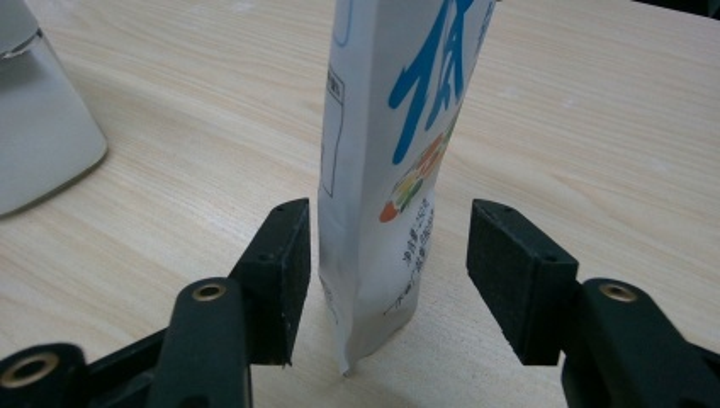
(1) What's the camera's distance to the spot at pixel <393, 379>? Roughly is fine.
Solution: 14 centimeters
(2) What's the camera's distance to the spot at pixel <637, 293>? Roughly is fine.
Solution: 7 centimeters
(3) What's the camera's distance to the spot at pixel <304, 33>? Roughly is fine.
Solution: 31 centimeters
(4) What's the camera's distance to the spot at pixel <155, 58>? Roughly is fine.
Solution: 27 centimeters
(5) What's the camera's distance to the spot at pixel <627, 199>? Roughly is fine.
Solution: 20 centimeters
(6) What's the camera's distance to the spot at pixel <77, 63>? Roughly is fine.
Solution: 26 centimeters
